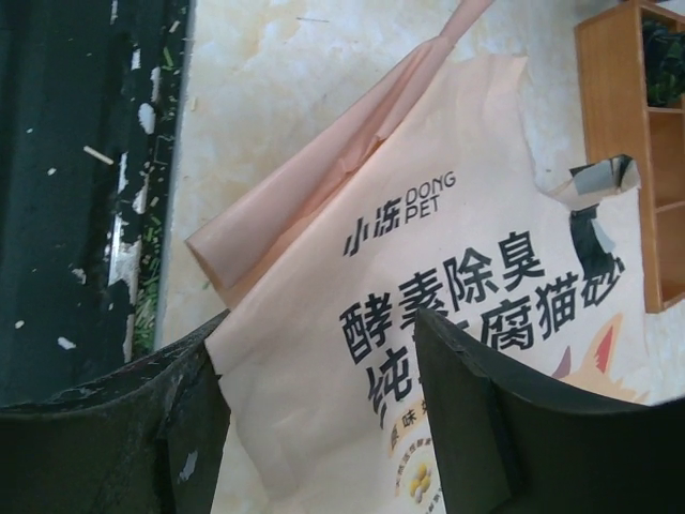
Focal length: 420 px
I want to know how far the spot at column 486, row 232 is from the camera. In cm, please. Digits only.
17.8
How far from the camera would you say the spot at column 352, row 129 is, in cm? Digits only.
12.3
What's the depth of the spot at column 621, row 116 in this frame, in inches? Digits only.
13.8
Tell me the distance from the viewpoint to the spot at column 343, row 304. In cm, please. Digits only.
14.3
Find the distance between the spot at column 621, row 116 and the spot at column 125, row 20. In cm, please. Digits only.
37.3
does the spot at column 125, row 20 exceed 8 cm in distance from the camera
yes
